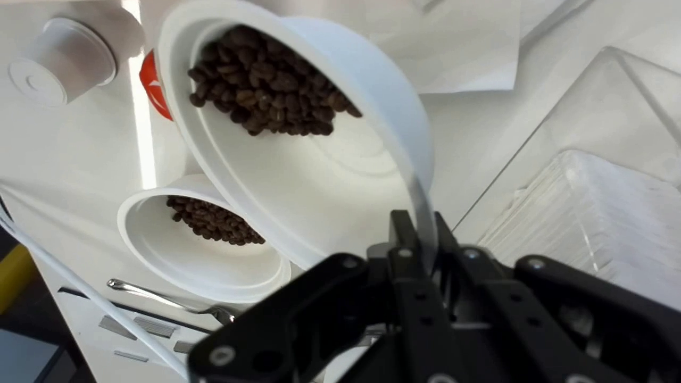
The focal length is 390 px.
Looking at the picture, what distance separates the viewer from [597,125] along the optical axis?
25.5cm

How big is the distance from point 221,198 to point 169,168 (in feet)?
0.318

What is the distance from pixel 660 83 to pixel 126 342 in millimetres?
777

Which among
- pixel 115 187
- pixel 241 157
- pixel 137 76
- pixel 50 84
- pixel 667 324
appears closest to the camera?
pixel 667 324

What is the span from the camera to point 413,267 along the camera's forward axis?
0.119 m

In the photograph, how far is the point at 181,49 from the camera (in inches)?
6.52

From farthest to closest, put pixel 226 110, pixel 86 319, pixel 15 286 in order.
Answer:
pixel 15 286, pixel 86 319, pixel 226 110

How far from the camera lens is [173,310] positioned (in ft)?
1.817

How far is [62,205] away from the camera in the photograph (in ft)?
1.391

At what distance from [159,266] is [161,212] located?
0.173 ft

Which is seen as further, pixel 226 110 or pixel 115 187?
pixel 115 187

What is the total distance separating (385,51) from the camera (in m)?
0.224

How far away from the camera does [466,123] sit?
27.1 centimetres

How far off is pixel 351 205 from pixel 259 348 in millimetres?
147

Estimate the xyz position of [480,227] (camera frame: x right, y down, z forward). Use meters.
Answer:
(0.117, 0.029, 0.334)

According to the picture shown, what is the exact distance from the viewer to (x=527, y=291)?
0.100 meters

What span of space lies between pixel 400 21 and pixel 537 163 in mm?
148

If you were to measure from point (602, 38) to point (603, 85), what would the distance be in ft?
0.101

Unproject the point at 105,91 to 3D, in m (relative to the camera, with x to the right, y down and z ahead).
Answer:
(-0.186, -0.080, 0.305)

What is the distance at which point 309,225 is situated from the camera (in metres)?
0.235

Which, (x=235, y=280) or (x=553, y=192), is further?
(x=235, y=280)

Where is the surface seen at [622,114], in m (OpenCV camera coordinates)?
(0.176, -0.050, 0.247)

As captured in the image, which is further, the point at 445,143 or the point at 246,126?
the point at 445,143
